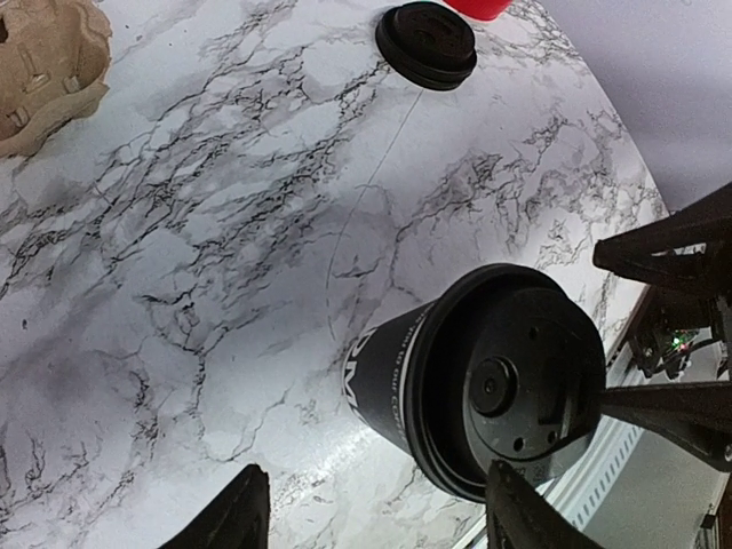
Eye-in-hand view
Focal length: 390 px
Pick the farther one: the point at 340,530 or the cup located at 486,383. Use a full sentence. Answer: Of the point at 340,530 and the cup located at 486,383, the more remote from the camera is the point at 340,530.
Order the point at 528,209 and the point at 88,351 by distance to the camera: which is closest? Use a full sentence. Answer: In the comparison between the point at 528,209 and the point at 88,351, the closer to the camera is the point at 88,351.
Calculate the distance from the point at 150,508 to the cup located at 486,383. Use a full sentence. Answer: The point at 150,508 and the cup located at 486,383 are 187 mm apart.
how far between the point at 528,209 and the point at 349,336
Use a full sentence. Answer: The estimated distance from the point at 349,336 to the point at 528,209 is 192 mm.
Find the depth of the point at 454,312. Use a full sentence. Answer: The distance from the camera to the point at 454,312 is 121 mm.
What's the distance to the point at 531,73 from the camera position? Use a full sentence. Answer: The camera sees the point at 531,73 at a depth of 357 mm.
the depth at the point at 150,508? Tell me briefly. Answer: The scene depth at the point at 150,508 is 161 mm.
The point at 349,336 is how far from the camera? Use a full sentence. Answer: Along the camera's viewing axis, the point at 349,336 is 225 mm out.
